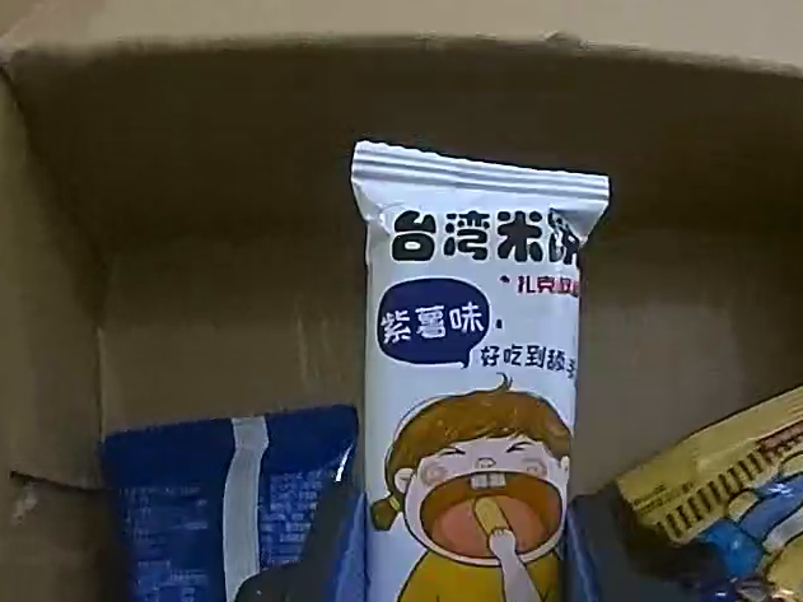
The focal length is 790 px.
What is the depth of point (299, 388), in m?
0.231
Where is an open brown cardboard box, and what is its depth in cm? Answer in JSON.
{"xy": [34, 292], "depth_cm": 15.9}
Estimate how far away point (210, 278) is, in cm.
23.3
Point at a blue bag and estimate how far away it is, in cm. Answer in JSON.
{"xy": [200, 519], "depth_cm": 18.8}
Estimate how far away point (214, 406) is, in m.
0.224
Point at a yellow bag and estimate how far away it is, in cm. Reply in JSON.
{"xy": [748, 519], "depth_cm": 21.3}
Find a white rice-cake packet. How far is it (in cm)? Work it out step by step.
Pixel: (476, 443)
Endpoints: (361, 442), (571, 453)
Size in the image = sqrt((571 - 361)^2 + (453 - 442)^2) = 210 px
Physical size ≈ 3.2 cm
Distance from the camera = focal length * physical size / size in the image = 790 * 3.2 / 210 = 12.0 cm
